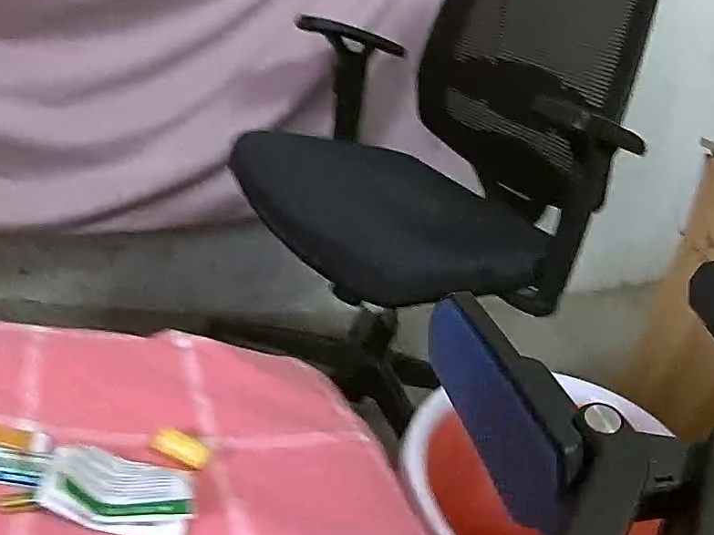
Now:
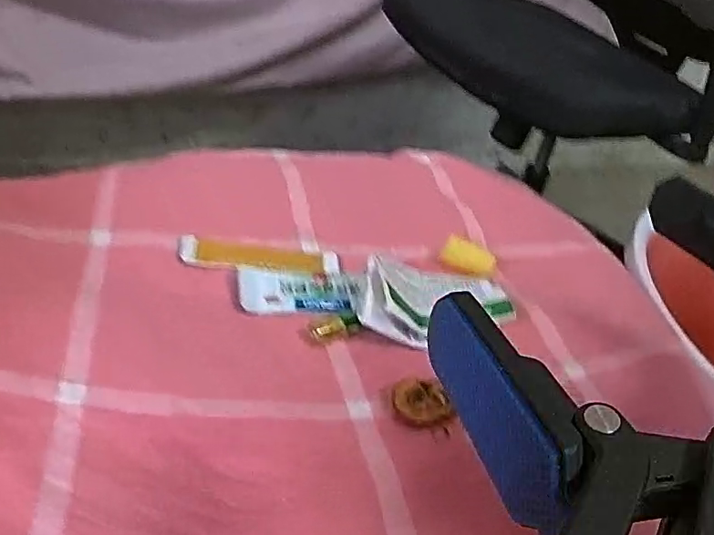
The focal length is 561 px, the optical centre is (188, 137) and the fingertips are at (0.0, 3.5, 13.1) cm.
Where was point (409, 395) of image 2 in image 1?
out of view
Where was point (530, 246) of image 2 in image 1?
[264, 438]
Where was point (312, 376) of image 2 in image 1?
out of view
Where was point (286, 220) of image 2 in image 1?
[14, 396]
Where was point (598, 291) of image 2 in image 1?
[327, 487]
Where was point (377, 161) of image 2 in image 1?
[134, 342]
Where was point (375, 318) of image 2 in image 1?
[53, 502]
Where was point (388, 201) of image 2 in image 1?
[124, 385]
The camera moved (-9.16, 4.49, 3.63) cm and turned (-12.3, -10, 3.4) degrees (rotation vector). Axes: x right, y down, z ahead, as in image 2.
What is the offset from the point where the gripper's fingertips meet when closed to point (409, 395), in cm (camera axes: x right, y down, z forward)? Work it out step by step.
Same point in image 1: out of view, so can't triangulate
Depth ≈ 18.5 cm
Right of the camera ≈ 8.4 cm
Down from the camera ≈ 9.8 cm
From the fingertips = (right, down, depth) − fingertips = (8.4, 9.8, 18.5) − (0.0, 3.5, 13.1) = (8.4, 6.3, 5.4) cm
Between the fingers? no
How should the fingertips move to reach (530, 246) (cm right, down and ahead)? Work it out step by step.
Same point in image 1: (264, 438)
Lens distortion: too large to triangulate
Depth ≈ 28.0 cm
Right of the camera ≈ 20.0 cm
Down from the camera ≈ 6.4 cm
From the fingertips = (right, down, depth) − fingertips = (20.0, 6.4, 28.0) − (0.0, 3.5, 13.1) = (20.0, 2.9, 14.9) cm
Between the fingers? no
